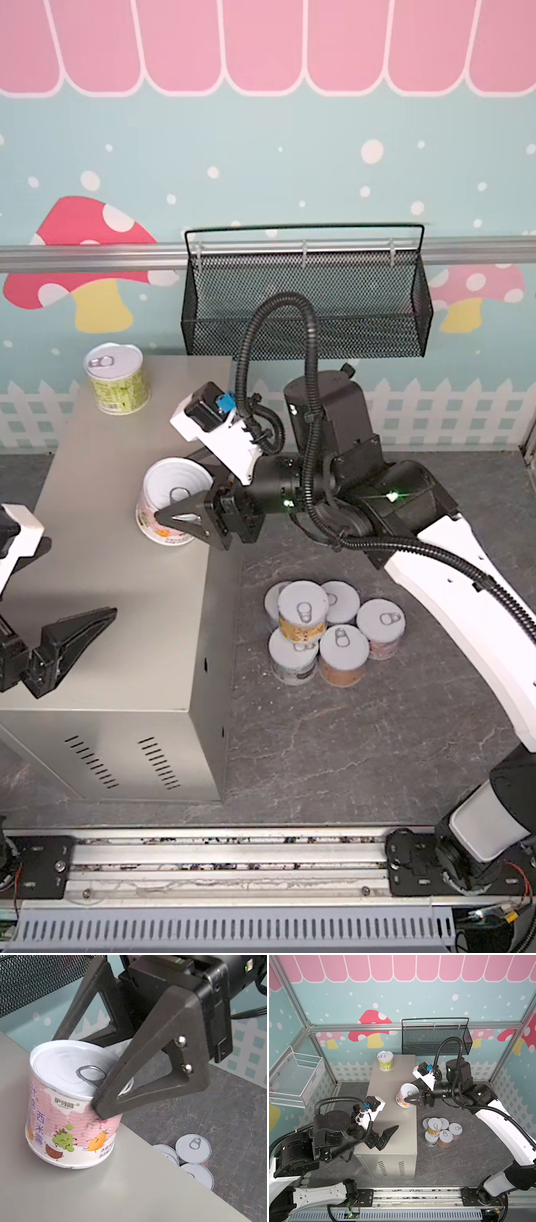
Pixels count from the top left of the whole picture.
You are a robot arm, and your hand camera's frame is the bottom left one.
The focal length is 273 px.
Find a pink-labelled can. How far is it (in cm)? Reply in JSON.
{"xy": [72, 1112], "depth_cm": 17.6}
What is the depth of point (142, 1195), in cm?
20.5
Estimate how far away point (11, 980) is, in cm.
45.7
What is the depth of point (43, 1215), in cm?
20.2
